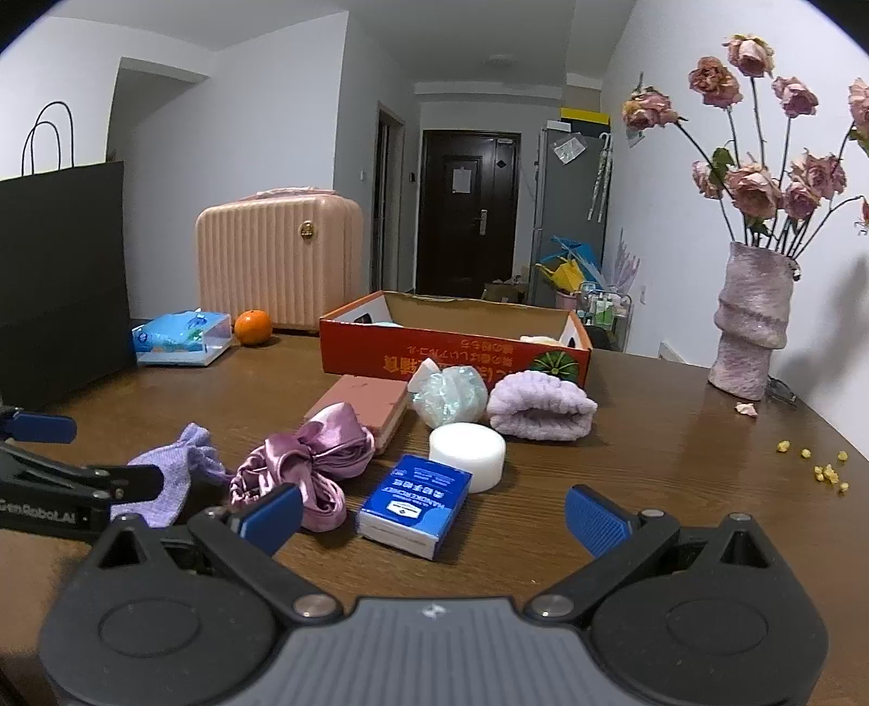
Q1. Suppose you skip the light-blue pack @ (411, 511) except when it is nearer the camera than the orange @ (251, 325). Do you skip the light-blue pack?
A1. No.

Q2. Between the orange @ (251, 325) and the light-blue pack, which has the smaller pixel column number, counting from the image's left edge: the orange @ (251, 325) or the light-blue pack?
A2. The orange.

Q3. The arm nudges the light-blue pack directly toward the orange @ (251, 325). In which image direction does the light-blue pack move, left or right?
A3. Left.

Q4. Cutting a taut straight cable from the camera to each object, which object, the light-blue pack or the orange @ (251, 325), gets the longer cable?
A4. The orange.

